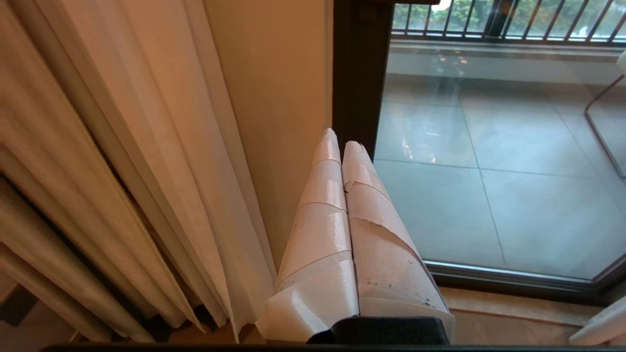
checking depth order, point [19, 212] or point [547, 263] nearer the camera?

It's point [19, 212].

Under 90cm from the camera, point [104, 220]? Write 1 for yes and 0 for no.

1

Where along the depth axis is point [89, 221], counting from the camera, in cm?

That's 58.6cm.

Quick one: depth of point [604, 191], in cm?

Depth: 83.2cm.

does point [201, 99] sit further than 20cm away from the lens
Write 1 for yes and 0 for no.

1

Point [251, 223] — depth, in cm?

Depth: 74.2cm.

